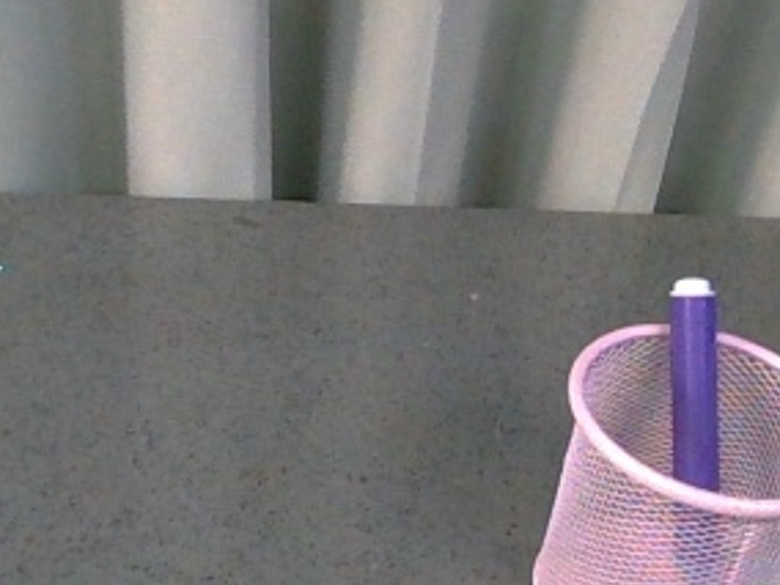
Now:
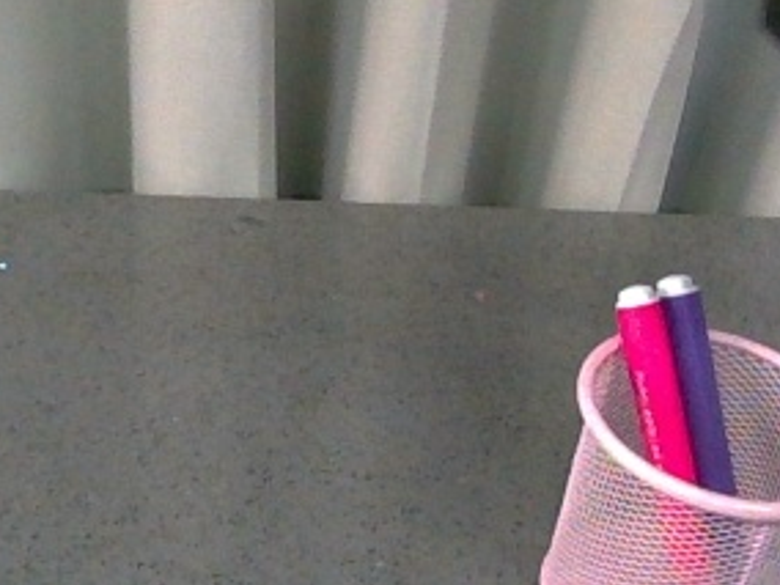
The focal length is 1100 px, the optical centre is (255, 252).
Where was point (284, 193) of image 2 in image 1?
[279, 195]
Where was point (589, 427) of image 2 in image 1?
[581, 426]
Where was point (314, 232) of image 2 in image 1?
[310, 233]
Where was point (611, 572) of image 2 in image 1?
[603, 570]
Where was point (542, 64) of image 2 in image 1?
[537, 65]
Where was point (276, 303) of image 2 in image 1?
[271, 305]
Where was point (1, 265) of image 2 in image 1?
out of view
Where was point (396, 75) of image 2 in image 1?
[391, 76]
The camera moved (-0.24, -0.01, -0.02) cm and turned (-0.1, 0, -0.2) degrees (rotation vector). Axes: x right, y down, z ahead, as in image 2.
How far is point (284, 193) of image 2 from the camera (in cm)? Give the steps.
In image 1: (279, 195)
Lens distortion: small
Corrected for the turn = (279, 195) rotated by (0.1, 0, 0.2) degrees = (279, 193)
Disparity in x = 279 - 284 = -5 px, too small to triangulate
Estimated depth ~ 68.8 cm
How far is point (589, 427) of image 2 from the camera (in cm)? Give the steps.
In image 1: (581, 426)
Lens distortion: small
Corrected for the turn = (581, 426) rotated by (0.1, 0, 0.2) degrees = (580, 425)
Disparity in x = 580 - 589 = -9 px, too small to triangulate
Estimated depth ~ 34.9 cm
